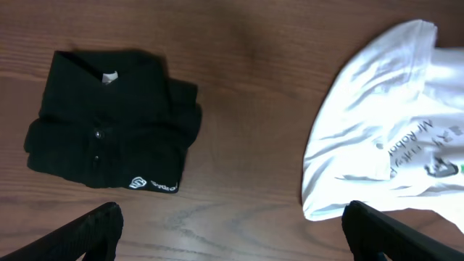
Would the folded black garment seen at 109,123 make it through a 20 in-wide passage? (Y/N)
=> Y.
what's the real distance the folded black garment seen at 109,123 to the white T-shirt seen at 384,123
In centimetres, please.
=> A straight line from the folded black garment seen at 109,123 to the white T-shirt seen at 384,123 would be 45.3 cm long.
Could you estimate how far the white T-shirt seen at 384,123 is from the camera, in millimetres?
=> Relative to the camera, the white T-shirt seen at 384,123 sits at a depth of 417 mm.
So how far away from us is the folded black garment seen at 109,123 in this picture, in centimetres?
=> From the lens, the folded black garment seen at 109,123 is about 33.3 cm away.
